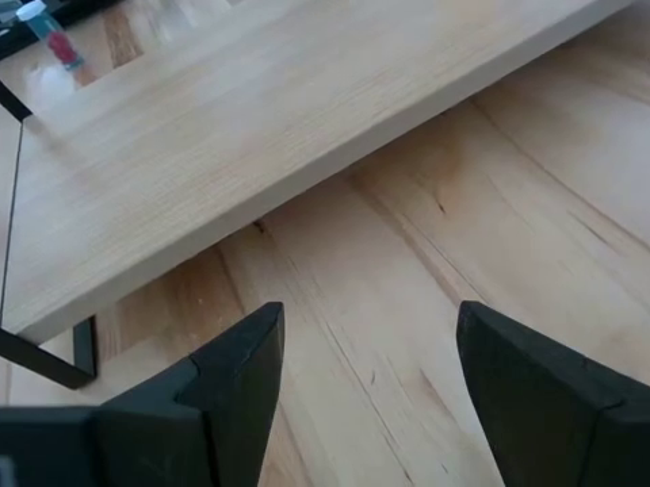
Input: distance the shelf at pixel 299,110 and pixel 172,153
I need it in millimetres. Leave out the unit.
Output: 69
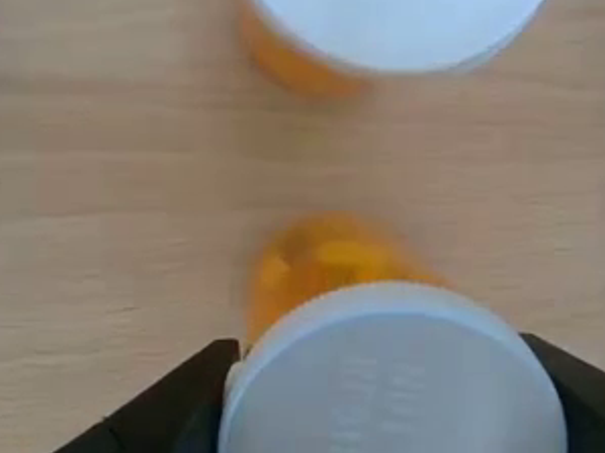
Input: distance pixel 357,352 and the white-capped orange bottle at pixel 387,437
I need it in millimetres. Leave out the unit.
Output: 11
